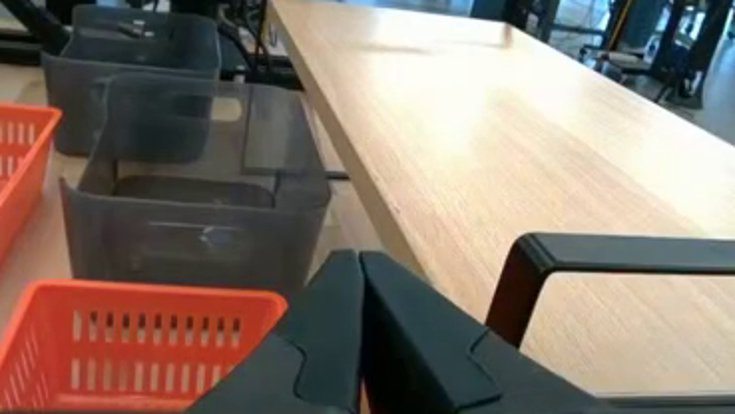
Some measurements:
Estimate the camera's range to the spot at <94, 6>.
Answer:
The camera is 61.0 cm from the spot at <94, 6>.
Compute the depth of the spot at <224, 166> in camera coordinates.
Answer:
That's 52.6 cm.
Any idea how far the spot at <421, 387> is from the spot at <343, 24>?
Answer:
Just about 36.1 cm.
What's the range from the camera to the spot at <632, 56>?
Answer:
About 364.5 cm from the camera.
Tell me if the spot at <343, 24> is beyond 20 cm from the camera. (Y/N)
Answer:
Y
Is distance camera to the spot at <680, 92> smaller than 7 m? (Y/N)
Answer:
Y
